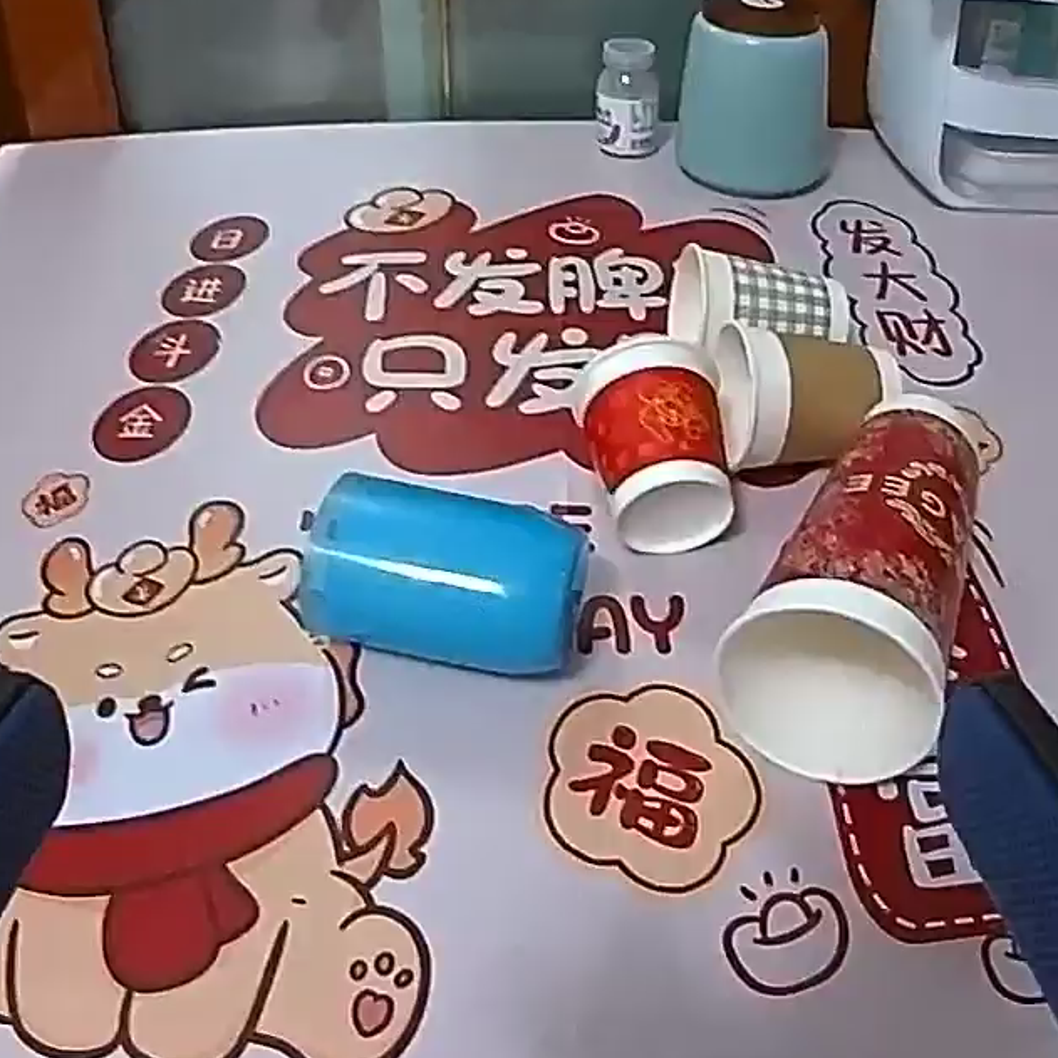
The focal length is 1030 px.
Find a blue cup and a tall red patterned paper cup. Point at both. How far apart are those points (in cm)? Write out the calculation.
Blue cup: pixel (428, 574), depth ≈ 39.1 cm
Tall red patterned paper cup: pixel (829, 673), depth ≈ 36.3 cm
Offset across the image ≈ 15.5 cm
Depth offset = 39.1 - 36.3 = 2.8 cm
Total distance = sqrt(offset across the image^2 + depth offset^2) = sqrt(15.5^2 + 2.8^2) = 15.8 cm
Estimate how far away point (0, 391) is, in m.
0.580
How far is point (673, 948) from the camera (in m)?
0.315
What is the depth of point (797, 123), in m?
0.715
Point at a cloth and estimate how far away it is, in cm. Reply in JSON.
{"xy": [176, 907], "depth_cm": 32.8}
